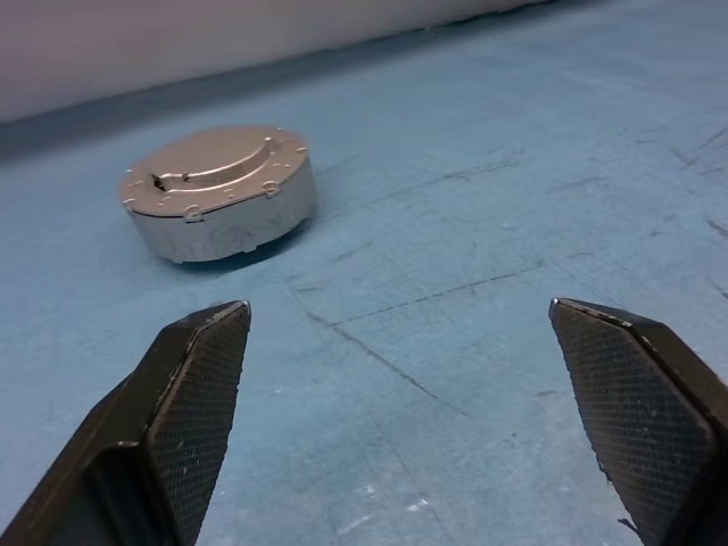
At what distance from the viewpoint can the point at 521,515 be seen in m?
0.117

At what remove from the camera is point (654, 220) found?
20.7 centimetres

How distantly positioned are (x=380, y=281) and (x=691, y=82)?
301mm

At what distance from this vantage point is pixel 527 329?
166 millimetres

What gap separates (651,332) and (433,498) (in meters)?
0.077

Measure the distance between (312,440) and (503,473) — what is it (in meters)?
0.058

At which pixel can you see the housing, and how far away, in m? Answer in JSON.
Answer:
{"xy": [228, 222], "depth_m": 0.201}

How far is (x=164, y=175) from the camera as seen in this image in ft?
0.678

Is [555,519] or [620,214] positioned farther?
[620,214]

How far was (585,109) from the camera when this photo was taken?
0.311m

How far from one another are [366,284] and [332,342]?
0.035 m

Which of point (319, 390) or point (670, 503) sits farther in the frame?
point (319, 390)

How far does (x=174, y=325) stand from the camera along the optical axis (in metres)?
0.082

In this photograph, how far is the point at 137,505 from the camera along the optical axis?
6.1 centimetres

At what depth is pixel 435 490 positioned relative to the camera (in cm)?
12.5

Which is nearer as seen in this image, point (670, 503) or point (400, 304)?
point (670, 503)

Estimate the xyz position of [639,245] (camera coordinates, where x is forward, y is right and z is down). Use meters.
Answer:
(0.194, 0.121, -0.013)

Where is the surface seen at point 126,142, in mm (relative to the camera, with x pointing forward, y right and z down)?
(380, -204, -115)
